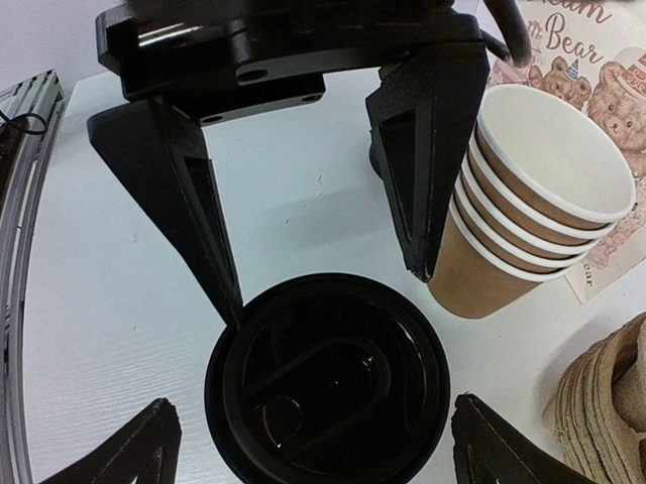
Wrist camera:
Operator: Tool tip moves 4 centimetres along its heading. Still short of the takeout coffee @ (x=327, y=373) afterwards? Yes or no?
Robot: no
